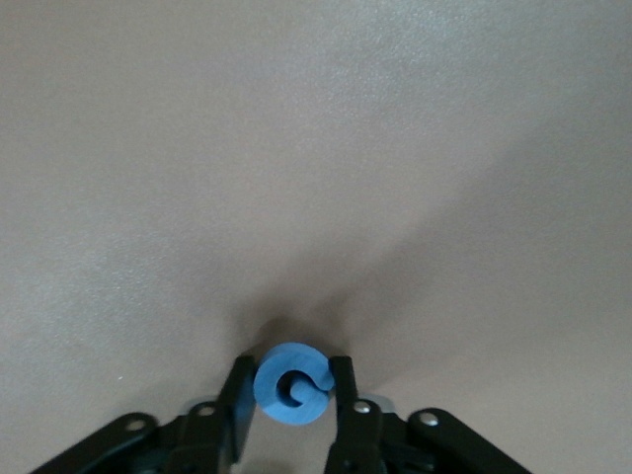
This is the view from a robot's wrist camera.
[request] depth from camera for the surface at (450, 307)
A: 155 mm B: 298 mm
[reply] A: 155 mm
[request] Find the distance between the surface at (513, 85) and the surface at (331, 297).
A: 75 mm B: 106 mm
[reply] B: 106 mm
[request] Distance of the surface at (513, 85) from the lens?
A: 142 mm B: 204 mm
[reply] A: 142 mm
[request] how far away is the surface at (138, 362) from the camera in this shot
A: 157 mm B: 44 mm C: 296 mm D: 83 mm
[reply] A: 157 mm
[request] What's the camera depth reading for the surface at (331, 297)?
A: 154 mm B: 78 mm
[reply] A: 154 mm
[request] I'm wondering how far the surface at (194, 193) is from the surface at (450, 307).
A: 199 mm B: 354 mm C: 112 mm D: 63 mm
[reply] C: 112 mm
